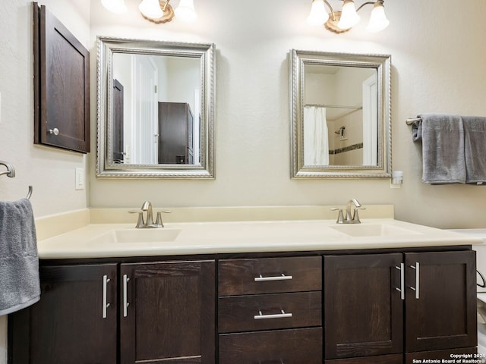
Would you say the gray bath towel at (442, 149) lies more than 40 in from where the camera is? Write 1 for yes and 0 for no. 1
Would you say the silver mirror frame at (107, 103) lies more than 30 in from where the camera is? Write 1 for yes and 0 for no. 1
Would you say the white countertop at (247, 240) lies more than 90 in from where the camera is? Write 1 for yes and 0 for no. 0
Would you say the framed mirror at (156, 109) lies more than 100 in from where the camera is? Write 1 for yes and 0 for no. 0
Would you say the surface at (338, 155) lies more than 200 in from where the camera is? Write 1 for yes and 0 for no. 0
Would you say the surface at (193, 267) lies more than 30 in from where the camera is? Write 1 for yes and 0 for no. 1
